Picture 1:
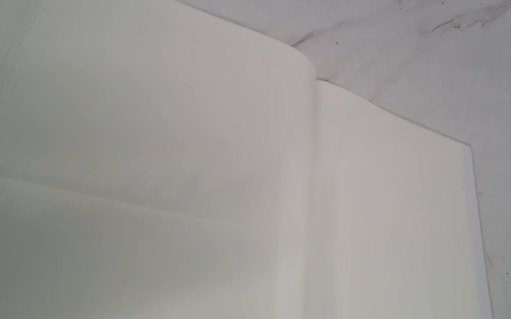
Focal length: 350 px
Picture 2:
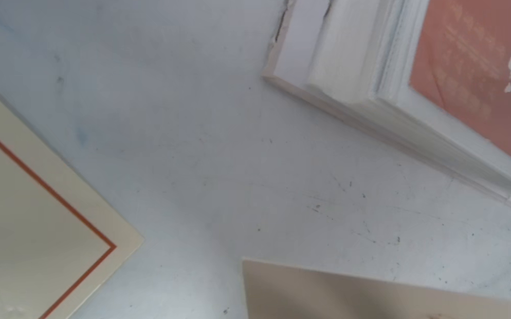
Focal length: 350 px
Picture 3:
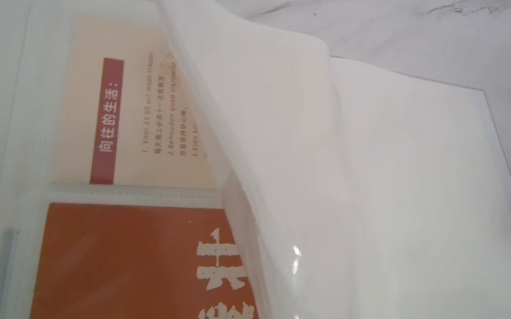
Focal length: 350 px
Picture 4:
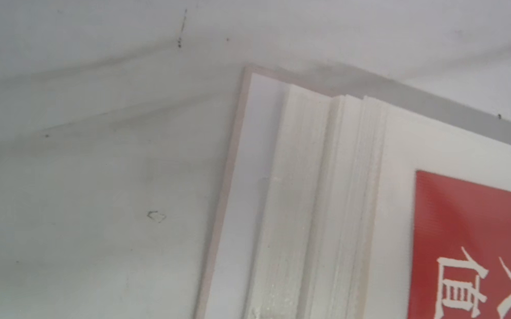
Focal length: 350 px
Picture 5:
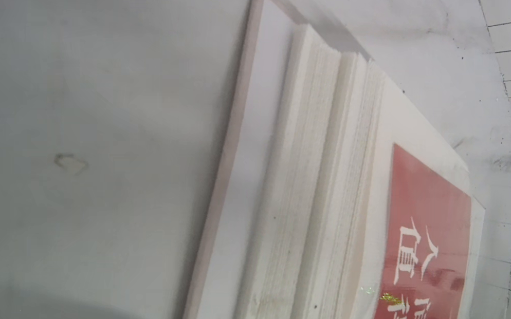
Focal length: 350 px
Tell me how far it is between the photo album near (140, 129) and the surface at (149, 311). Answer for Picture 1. 9cm.
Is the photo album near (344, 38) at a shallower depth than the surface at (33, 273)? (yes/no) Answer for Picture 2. No.
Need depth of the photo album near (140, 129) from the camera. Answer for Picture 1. 19cm.
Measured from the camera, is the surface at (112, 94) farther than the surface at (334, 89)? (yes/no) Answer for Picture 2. No.
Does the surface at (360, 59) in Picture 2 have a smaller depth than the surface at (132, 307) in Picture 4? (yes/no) No.
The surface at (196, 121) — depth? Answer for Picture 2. 14cm.
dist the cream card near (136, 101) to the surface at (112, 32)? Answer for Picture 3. 5cm.
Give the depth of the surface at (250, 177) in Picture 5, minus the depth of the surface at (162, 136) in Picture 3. -7cm.
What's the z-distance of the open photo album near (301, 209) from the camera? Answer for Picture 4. 15cm.
